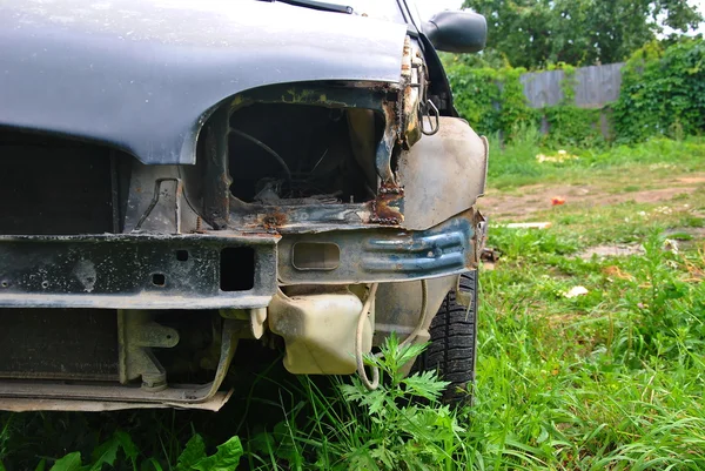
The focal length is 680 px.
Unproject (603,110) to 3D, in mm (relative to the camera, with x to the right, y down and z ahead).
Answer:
(5639, -2800, 15219)

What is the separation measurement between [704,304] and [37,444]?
256cm

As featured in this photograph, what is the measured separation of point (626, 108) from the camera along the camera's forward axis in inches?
583

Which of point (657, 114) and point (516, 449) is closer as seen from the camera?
point (516, 449)

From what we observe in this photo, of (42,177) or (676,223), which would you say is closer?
(42,177)

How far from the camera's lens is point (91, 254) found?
1.42 m

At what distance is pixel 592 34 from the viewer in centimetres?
2383

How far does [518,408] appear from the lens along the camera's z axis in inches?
84.9

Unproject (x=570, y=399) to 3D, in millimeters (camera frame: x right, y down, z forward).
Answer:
(697, 526, 2164)

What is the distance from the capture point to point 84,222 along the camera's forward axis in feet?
5.40

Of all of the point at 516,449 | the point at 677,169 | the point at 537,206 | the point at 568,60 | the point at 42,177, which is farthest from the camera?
the point at 568,60

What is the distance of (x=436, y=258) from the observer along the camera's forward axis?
5.48ft

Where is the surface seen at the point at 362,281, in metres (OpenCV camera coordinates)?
(0.02, 0.11, 1.61)

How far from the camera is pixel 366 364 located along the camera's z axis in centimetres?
175

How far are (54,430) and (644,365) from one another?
81.2 inches

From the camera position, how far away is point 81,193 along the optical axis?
1636mm

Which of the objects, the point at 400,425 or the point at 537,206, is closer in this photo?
the point at 400,425

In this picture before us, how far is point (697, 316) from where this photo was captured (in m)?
2.78

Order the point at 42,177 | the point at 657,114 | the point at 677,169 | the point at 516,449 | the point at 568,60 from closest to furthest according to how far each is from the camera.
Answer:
the point at 42,177 < the point at 516,449 < the point at 677,169 < the point at 657,114 < the point at 568,60

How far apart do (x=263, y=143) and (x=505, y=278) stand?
2413mm

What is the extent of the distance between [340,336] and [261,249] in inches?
12.1

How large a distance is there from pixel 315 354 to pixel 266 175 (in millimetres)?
637

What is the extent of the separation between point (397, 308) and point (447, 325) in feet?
1.10
